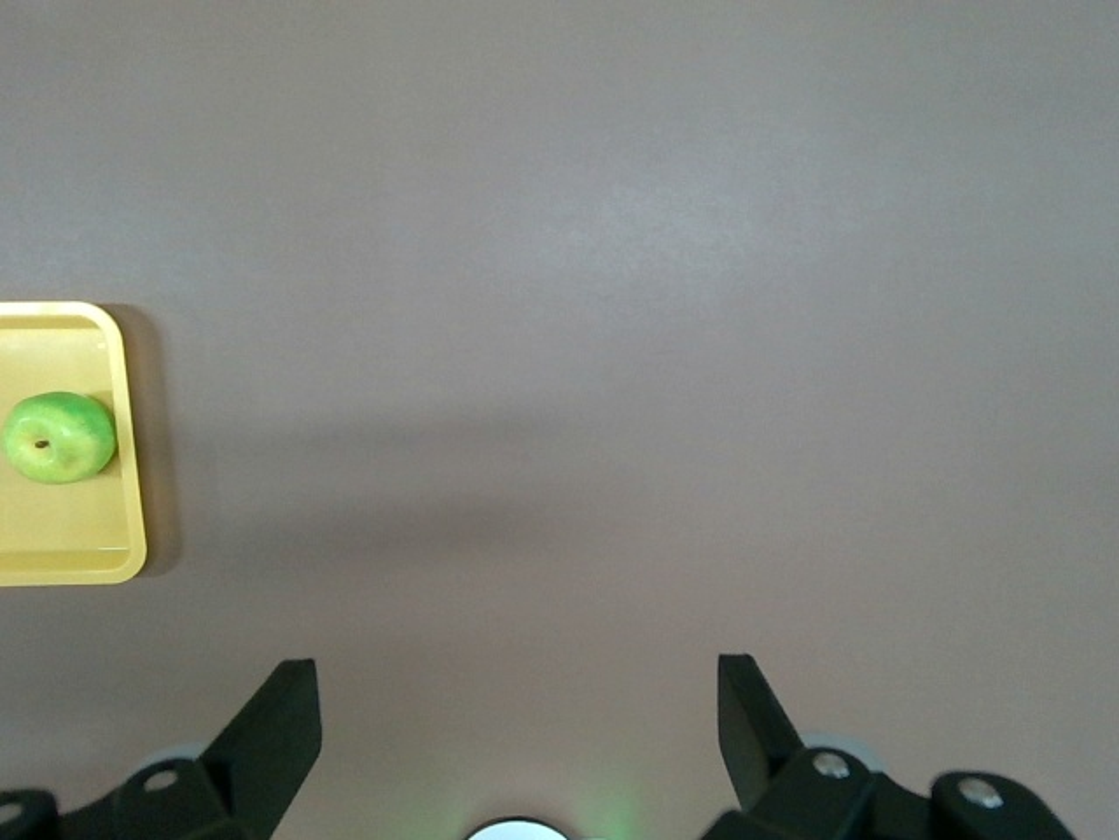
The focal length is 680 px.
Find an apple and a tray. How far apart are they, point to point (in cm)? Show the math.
Apple: at (58, 436), depth ≈ 57.2 cm
Tray: at (72, 546), depth ≈ 65.7 cm
Difference in the image plane ≈ 12.1 cm
Depth difference = 65.7 − 57.2 = 8.5 cm
Total distance = √(difference in the image plane² + depth difference²) = √(12.1² + 8.5²) = 14.8 cm
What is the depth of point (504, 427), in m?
0.645
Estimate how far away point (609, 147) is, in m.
0.601
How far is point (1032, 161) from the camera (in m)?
0.605
